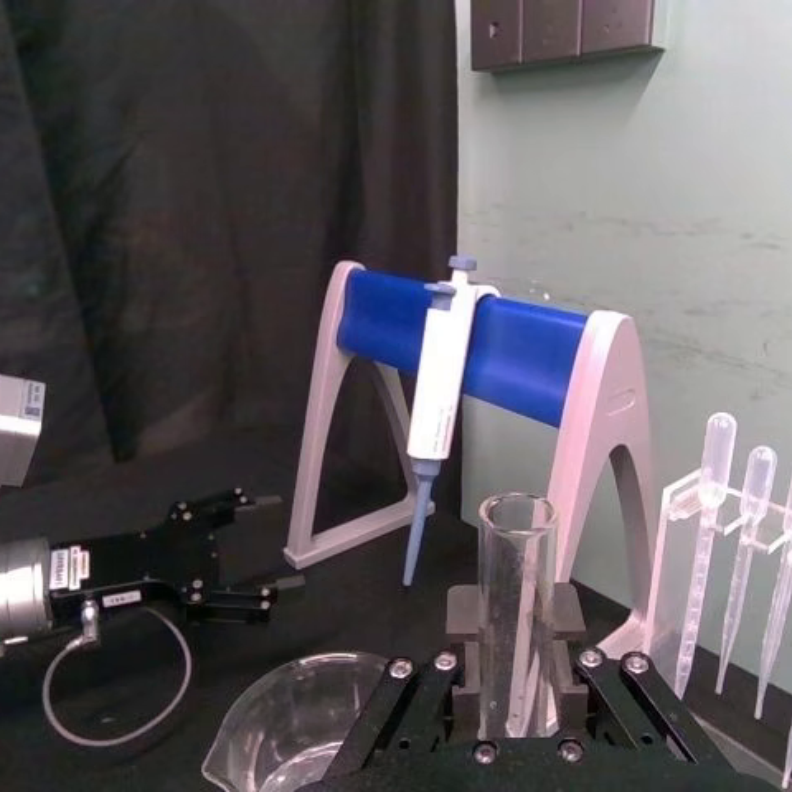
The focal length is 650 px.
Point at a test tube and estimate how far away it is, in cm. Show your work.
Pixel: (517, 540)
Endpoints: (478, 616), (551, 615)
Size in pixels = √((551 - 478)² + (616 - 615)²) = 73 px
Physical size ≈ 1.6 cm
Distance = focal length × physical size / size in pixels = 650 × 1.6 / 73 = 14.2 cm
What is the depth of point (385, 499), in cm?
73.6
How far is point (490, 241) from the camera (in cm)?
93.9
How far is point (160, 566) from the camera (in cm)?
41.3
